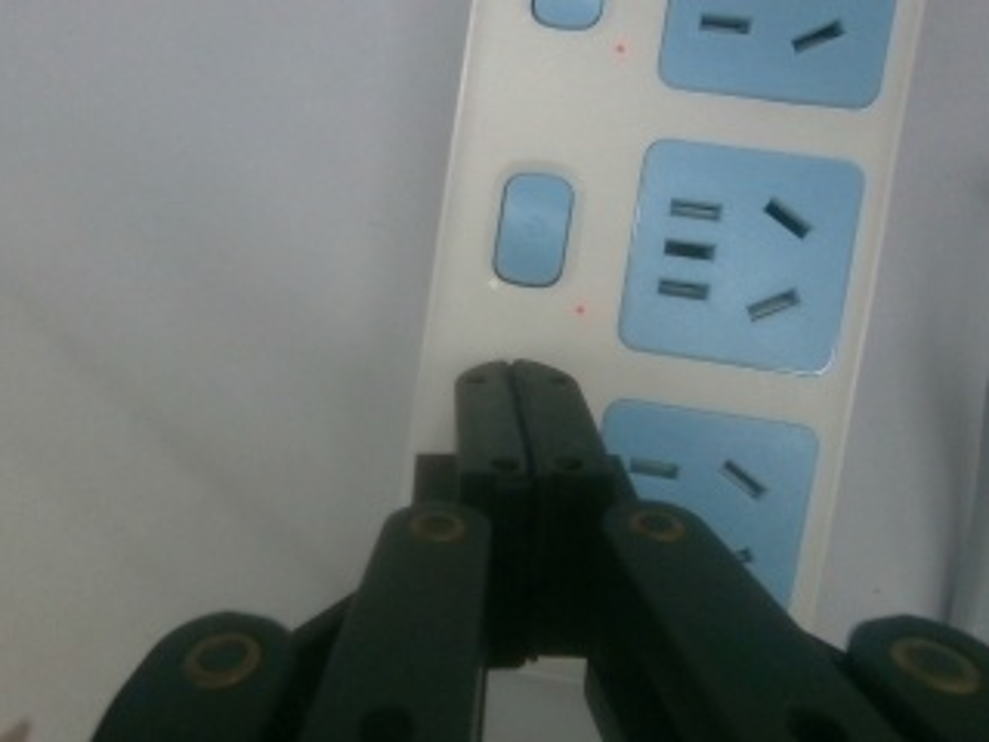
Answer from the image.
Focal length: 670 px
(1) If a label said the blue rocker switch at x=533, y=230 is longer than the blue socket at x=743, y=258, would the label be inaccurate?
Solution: yes
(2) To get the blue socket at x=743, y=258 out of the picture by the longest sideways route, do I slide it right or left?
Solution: left
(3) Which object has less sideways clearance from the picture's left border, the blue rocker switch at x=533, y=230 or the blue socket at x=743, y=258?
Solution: the blue rocker switch
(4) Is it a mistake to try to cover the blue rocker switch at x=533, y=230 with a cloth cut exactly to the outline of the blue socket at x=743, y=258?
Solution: no
